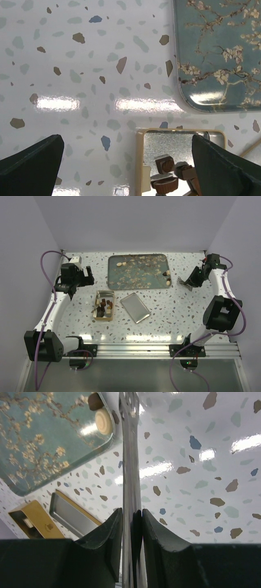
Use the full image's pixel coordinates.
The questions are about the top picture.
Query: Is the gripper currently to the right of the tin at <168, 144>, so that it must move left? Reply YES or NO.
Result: NO
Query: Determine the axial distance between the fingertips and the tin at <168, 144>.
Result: 3.7 in
